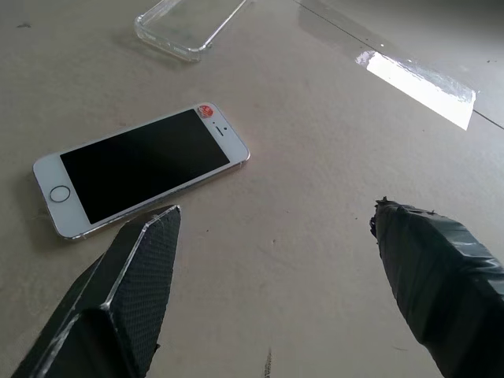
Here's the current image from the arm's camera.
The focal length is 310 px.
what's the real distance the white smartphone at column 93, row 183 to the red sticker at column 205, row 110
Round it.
~9 cm
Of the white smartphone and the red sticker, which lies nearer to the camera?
the white smartphone
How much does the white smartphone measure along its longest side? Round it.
~12 cm
